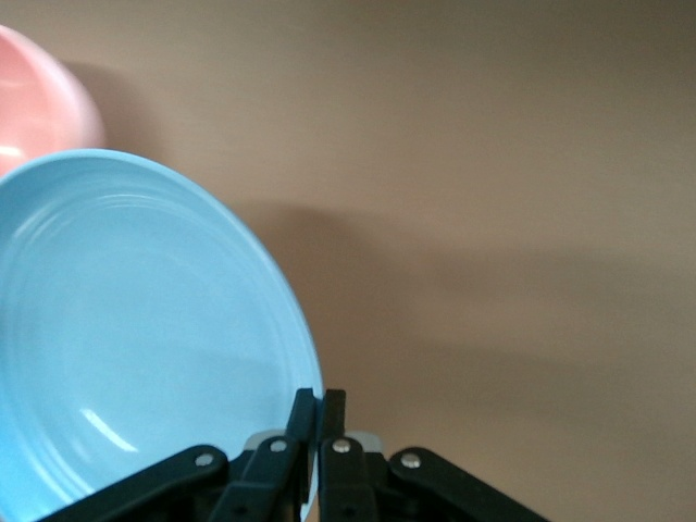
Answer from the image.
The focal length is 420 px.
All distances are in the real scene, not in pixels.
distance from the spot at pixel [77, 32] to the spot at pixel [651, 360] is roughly 459 millimeters
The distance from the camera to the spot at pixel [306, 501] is 130 millimeters.
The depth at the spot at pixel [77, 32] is 296 millimeters.
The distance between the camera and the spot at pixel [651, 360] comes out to 280 millimeters.
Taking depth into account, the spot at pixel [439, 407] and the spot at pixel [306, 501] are 189 millimeters apart.
